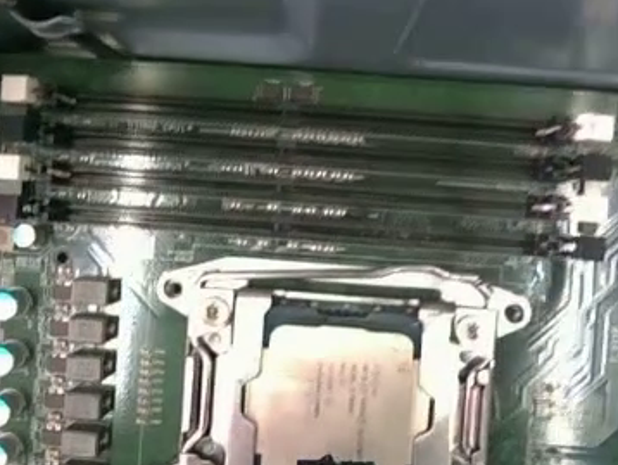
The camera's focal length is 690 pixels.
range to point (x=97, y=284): 0.19 m
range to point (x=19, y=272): 0.19 m
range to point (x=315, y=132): 0.19 m
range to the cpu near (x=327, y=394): 0.18 m
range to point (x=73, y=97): 0.19 m
